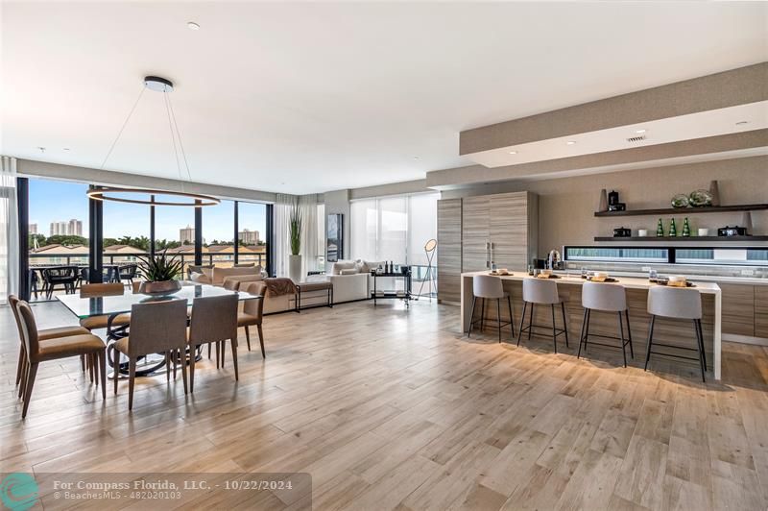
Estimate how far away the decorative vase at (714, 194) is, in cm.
510.5
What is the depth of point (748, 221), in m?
4.96
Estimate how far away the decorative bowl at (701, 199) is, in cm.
517.6
